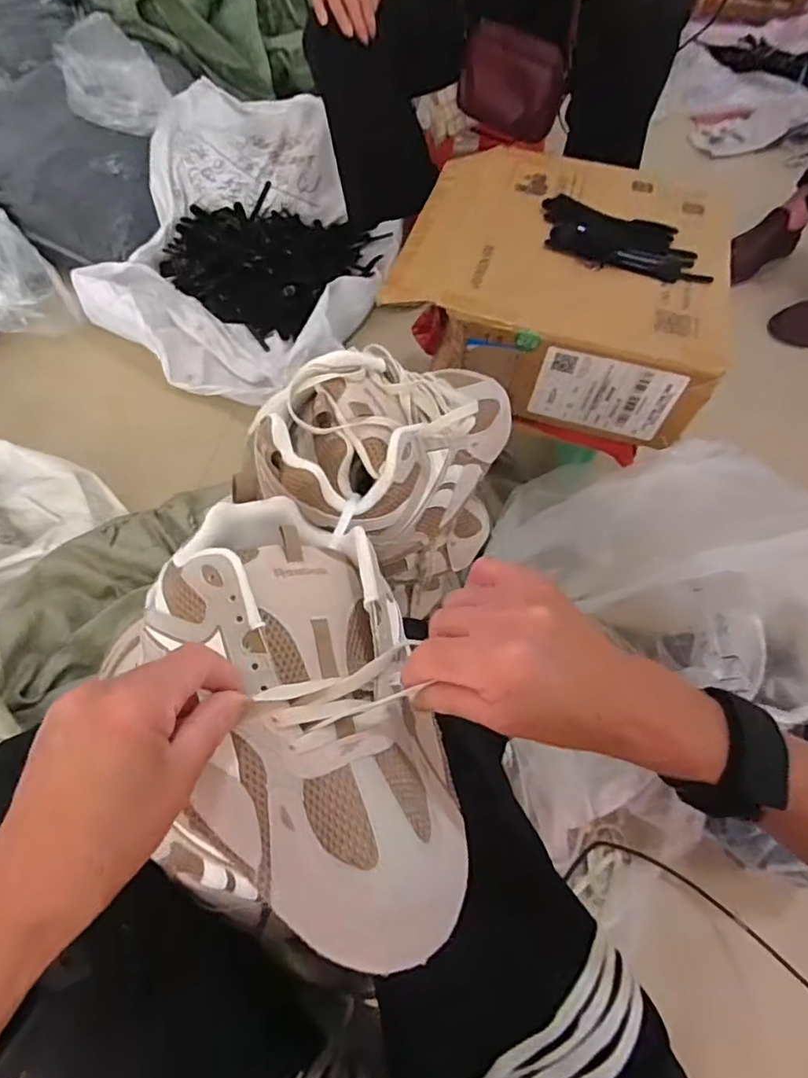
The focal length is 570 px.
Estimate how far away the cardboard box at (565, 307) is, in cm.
75.0
